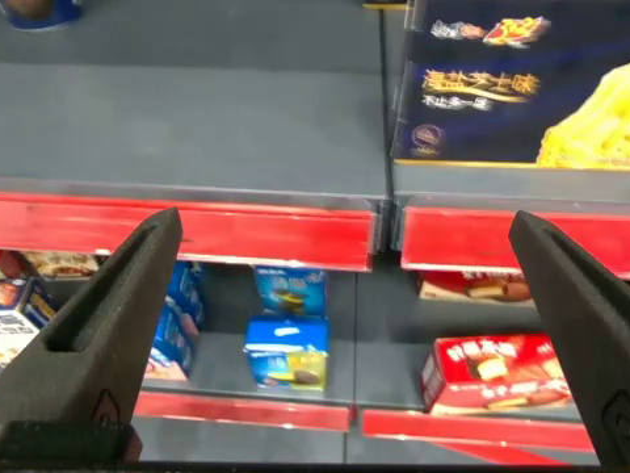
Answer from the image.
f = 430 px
hey which is further back, the blue pack near x=288, y=348 or the dark box near x=557, y=97
Answer in a sentence.
I'd go with the blue pack.
So how far away from us is the spot at x=571, y=230 in this picture? Report lengths in cm. A rough figure will do. Answer in a sentence.
I'd estimate 23 cm.
Depth to the spot at x=278, y=199, please. Report lengths in cm. A rough figure will do. Tell me briefly.
About 24 cm from the camera.
So how far away from us is the spot at x=323, y=258 in this picture? Report lengths in cm. A rough figure will do. Tell me briefly.
About 25 cm from the camera.
depth from camera for the spot at x=414, y=24
Report lengths in cm. A rough figure will do. Tell me briefly.
Around 19 cm.
What distance separates the dark box near x=557, y=97 from the blue pack near x=288, y=348? Report lengths in cm. A rough figure will do. Answer in a sentence.
It comes to 34 cm.
Could you estimate how far the spot at x=386, y=389 is from the camera? Report lengths in cm. A rough figure will do. Tell me briefly.
About 54 cm from the camera.
The spot at x=612, y=113 vs the spot at x=12, y=423: how much deeper into the scene is the first? Report lengths in cm. A rough figure will do. Answer in a sentence.
It's 16 cm farther away.
